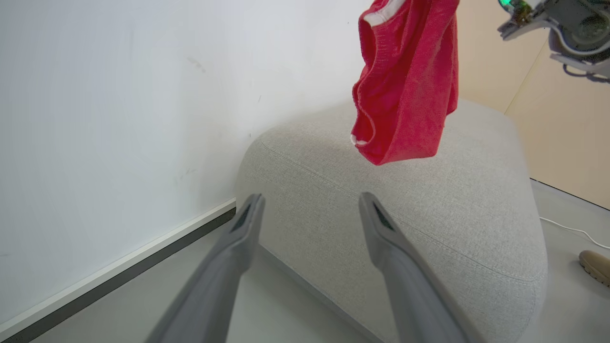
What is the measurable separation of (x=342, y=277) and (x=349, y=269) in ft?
0.083

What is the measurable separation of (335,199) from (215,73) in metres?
0.355

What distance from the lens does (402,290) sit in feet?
0.206

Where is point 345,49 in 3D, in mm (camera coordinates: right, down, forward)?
(142, -466, 808)

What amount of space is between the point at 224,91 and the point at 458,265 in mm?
530

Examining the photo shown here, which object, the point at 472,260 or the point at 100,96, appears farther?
the point at 100,96

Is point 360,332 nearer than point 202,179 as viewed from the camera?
Yes

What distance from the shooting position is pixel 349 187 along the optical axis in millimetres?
376

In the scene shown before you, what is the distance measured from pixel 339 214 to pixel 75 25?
1.456 feet

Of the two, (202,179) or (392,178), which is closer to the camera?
(392,178)

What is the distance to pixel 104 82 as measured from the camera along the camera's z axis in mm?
333

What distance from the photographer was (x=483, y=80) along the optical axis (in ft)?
3.780

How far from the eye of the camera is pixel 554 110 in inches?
40.50

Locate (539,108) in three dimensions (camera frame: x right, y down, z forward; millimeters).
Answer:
(1130, -355, 1067)

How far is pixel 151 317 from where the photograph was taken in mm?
458

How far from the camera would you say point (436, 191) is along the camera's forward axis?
0.364 metres

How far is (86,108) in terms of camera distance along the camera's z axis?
1.079ft
